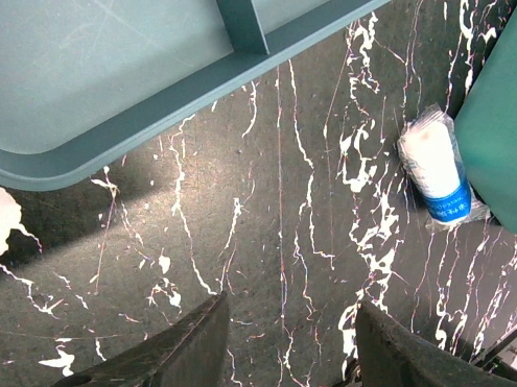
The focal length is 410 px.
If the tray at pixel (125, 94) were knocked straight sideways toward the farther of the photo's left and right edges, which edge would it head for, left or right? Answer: right
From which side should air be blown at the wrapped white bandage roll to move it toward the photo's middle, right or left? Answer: right
